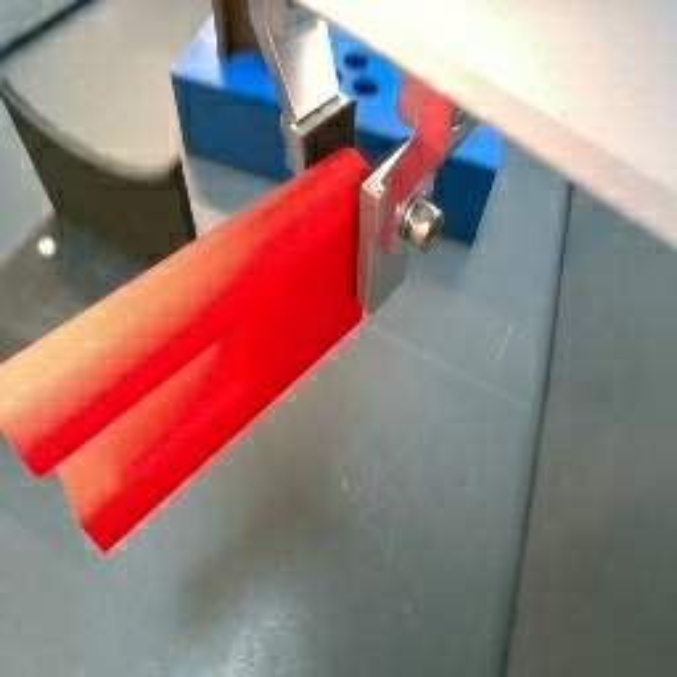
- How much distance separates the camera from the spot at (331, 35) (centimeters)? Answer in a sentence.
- I'd say 32.0 cm.
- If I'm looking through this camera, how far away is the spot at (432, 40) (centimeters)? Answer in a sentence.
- It's about 6.2 cm away.
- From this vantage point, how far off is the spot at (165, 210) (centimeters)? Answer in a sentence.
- I'd estimate 22.5 cm.
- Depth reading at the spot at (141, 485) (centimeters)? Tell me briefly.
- Depth: 11.1 cm.
